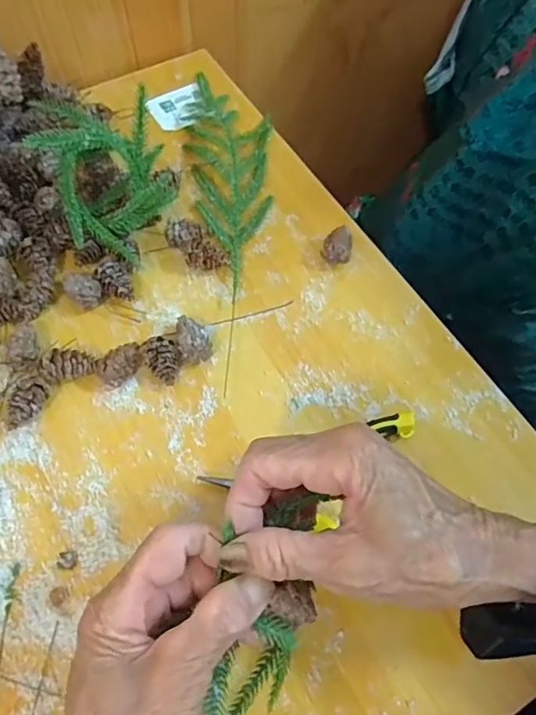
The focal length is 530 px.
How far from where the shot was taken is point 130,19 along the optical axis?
50.3cm

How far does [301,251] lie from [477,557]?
28.3cm

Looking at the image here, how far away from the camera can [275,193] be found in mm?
461

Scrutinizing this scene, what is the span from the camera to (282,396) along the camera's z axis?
14.64 inches

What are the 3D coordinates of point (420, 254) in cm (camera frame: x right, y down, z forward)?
(17.0, -11.5, 59.5)

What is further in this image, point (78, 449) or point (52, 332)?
point (52, 332)

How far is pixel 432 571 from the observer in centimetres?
20.2

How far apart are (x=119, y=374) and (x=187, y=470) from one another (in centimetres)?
8.0

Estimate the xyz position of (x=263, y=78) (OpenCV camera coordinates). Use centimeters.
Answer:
(-0.6, -33.4, 64.4)

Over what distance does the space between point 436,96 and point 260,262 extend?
0.499 m

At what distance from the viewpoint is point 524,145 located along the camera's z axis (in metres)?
0.446

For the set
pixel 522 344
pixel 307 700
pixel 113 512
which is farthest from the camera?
pixel 522 344

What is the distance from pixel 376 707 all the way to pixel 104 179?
1.300 ft

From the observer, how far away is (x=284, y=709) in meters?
0.285

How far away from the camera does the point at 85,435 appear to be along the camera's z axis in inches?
13.92

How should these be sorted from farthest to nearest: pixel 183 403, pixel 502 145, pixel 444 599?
pixel 502 145 > pixel 183 403 > pixel 444 599

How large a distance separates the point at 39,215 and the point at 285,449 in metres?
0.304

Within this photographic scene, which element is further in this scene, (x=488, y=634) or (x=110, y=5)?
(x=110, y=5)

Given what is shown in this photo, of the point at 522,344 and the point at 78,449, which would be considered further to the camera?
the point at 522,344

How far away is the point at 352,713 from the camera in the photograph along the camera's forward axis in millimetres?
286

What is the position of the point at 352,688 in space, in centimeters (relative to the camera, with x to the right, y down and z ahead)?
(4.7, 18.4, 29.1)

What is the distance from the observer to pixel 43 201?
422mm

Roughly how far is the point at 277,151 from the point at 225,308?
0.172m
